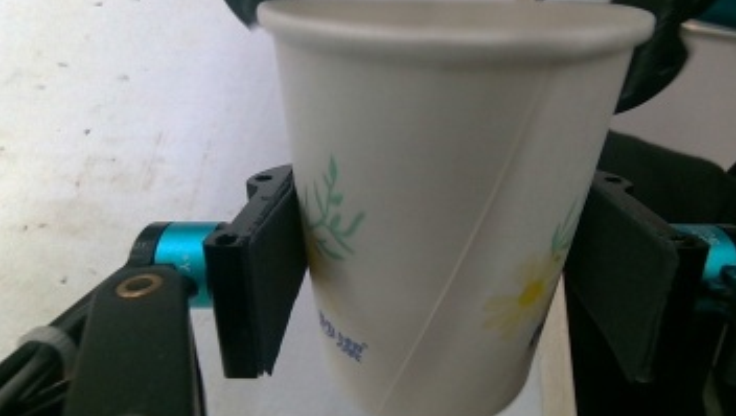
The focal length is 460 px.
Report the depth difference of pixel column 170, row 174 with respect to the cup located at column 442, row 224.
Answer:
13.5 cm
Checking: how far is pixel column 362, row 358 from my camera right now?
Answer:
8.9 cm
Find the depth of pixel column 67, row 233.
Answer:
19.1 cm
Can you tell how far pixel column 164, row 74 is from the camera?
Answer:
22.4 cm
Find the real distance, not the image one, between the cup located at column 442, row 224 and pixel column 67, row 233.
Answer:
18.2 cm
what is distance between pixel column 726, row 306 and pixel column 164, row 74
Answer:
23.4 cm
